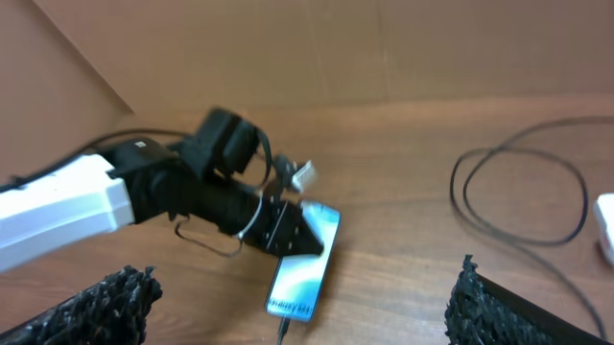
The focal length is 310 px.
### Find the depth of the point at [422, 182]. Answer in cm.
roughly 57.3 cm

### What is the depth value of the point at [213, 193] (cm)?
roughly 33.5 cm

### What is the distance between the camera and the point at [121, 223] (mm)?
roughly 270 mm

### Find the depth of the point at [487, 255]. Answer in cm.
roughly 46.7 cm

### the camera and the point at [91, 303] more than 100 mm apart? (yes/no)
no

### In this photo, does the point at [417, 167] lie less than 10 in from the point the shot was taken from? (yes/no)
no

